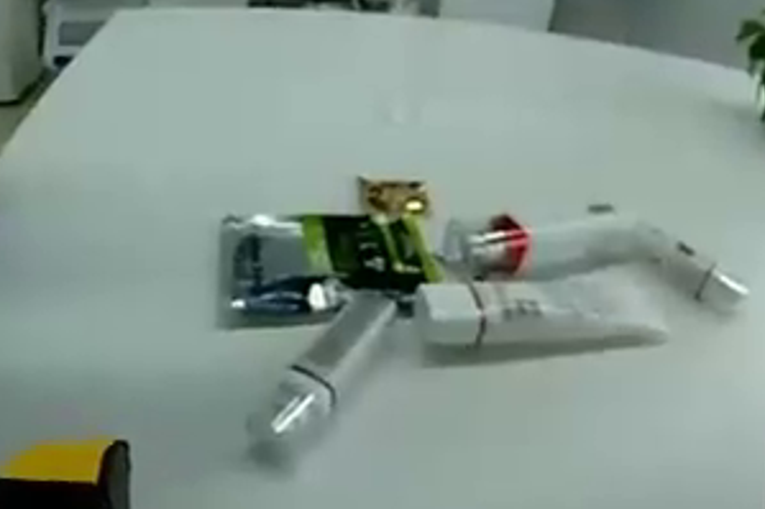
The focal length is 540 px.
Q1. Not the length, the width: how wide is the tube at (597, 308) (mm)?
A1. 43

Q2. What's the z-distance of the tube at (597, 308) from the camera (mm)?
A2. 389

